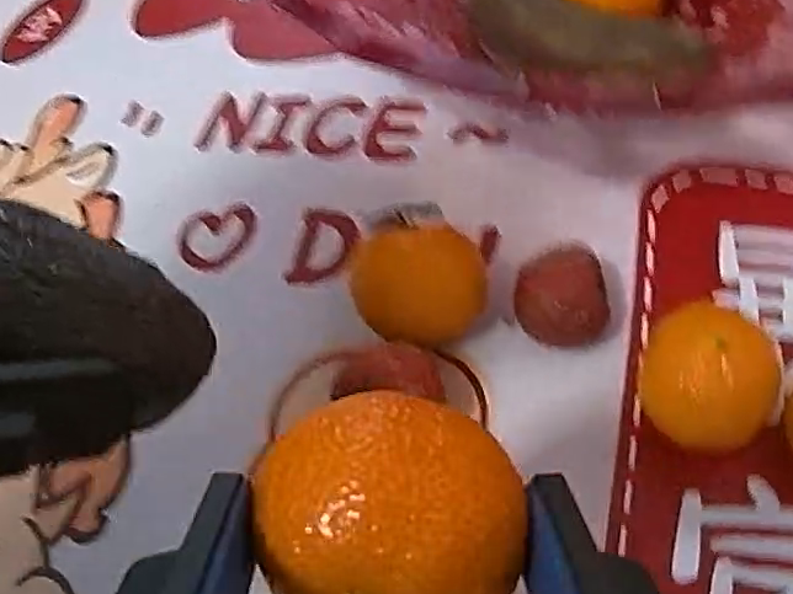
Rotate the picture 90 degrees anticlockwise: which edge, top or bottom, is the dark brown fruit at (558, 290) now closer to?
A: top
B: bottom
A
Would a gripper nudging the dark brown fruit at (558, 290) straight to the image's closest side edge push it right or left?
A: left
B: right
B
